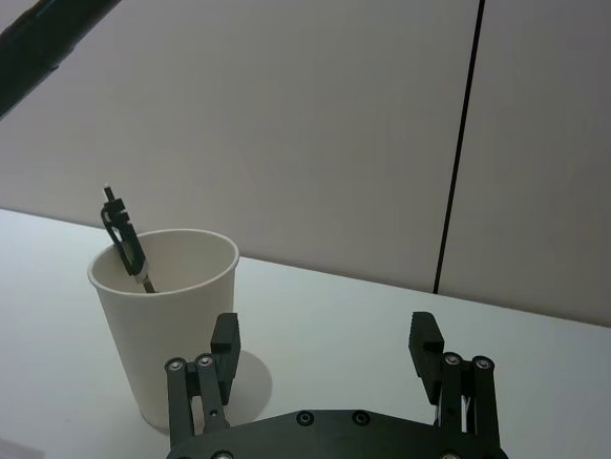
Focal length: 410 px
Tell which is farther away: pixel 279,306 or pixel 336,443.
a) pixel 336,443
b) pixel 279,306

b

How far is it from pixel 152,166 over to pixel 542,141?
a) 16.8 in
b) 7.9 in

a

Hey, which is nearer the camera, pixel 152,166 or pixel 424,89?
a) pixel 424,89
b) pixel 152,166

a

